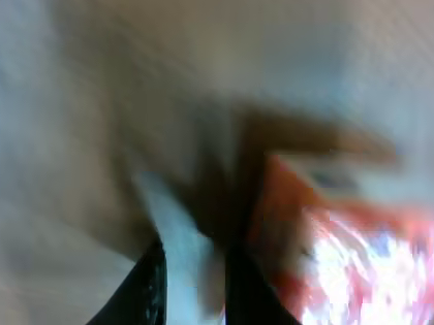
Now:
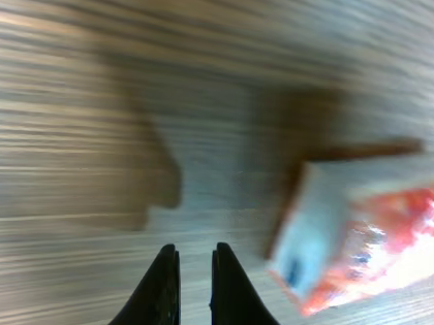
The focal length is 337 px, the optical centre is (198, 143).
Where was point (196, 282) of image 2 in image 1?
out of view
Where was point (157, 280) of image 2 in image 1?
on the gripper
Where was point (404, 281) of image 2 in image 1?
out of view
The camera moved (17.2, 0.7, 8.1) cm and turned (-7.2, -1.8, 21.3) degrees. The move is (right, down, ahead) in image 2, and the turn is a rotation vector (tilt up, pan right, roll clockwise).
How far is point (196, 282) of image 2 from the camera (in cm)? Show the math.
Same point in image 1: out of view, so can't triangulate
Estimated depth ≈ 12.5 cm
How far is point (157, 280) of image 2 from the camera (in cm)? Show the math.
Same point in image 1: it moves with the camera, so can't triangulate
Estimated depth ≈ 7.2 cm
